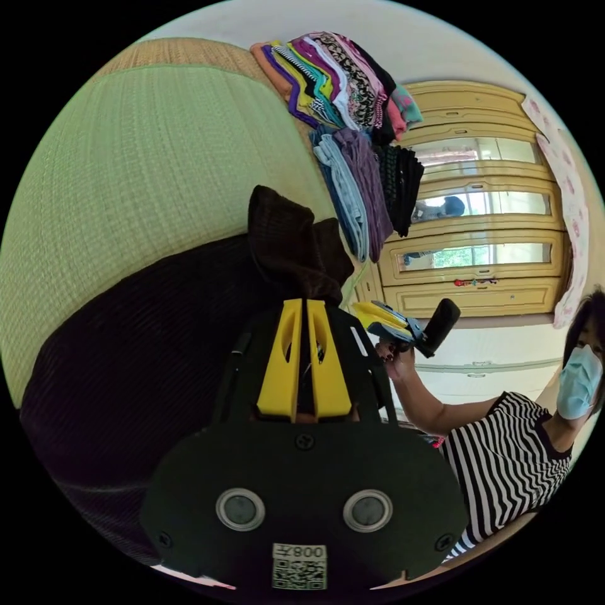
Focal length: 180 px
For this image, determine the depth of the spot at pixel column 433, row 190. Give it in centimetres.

About 88.7cm

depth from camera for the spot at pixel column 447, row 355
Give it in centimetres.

About 146.0cm

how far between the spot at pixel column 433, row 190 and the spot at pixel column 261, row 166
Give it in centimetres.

About 129.3cm

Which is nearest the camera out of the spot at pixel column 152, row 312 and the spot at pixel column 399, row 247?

The spot at pixel column 152, row 312

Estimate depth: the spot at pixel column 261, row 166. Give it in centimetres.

About 27.8cm

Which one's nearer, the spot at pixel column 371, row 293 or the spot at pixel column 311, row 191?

The spot at pixel column 311, row 191

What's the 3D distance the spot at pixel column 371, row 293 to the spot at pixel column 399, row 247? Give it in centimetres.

About 52.2cm

